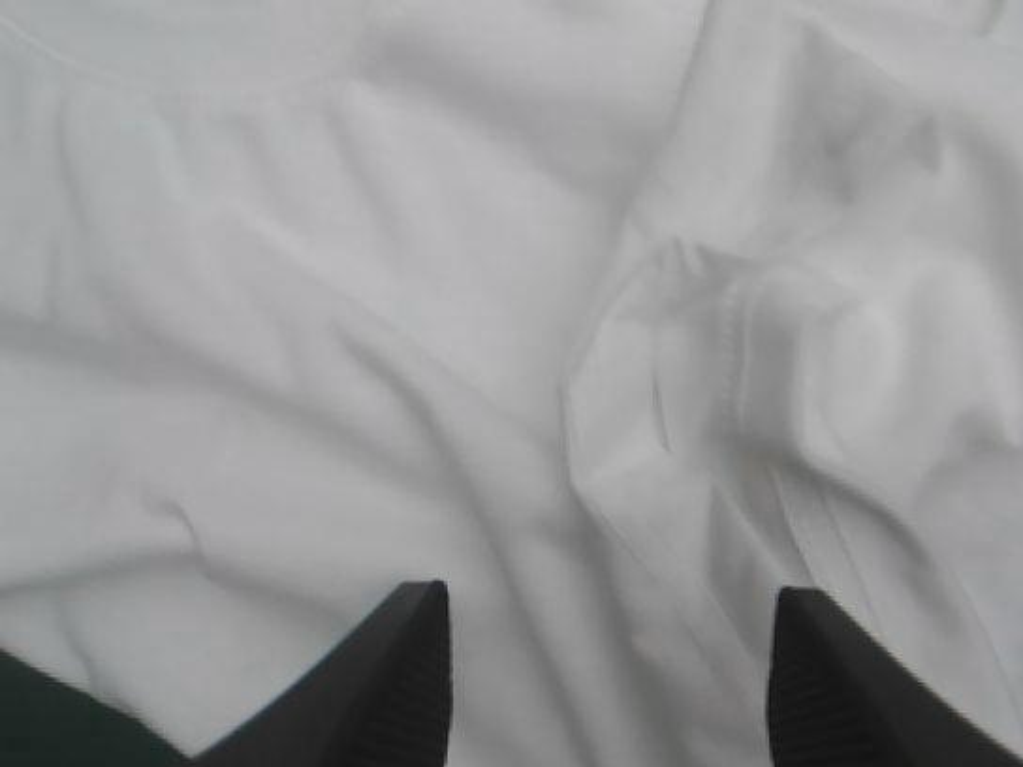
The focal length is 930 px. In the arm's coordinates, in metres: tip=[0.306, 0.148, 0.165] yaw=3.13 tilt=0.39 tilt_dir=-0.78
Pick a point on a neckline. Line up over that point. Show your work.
Neckline: at (153, 46)
Going straight down, the gripper lands at: (704, 535)
Gap right in the image: about -0.135 m
Gap up in the image: about 0.105 m
Image right, in the arm's axes = (cos(yaw), sin(yaw)) = (cos(3.13), sin(3.13)) = (-1.000, 0.012)
Image up, in the arm's axes = (-sin(yaw), cos(yaw)) = (-0.012, -1.000)
Move = gap right * image right + gap up * image up = -0.135 * (-1.000, 0.012) + 0.105 * (-0.012, -1.000) = (0.134, -0.107) m
New position = tip + move = (0.306, 0.148) + (0.134, -0.107) = (0.440, 0.041) m
Distance to move = sqrt(0.134^2 + (-0.107)^2) = 0.171 m
Lined up before moving (within 0.02 m)? 0.171 >= 0.02, so no
